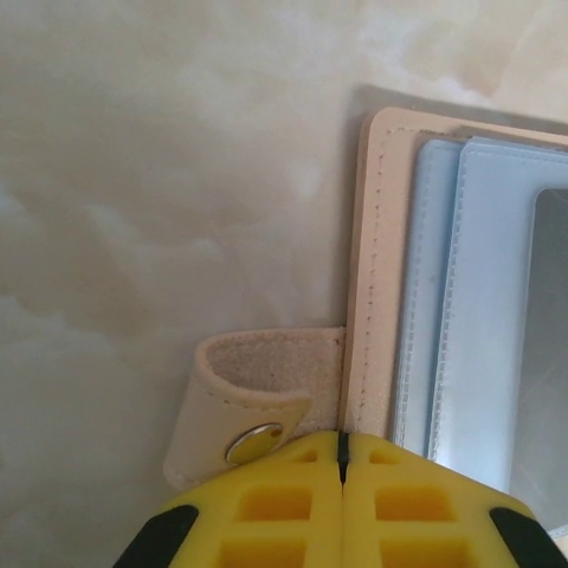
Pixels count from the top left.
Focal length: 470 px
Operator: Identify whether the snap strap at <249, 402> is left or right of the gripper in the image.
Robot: Confirmed: left.
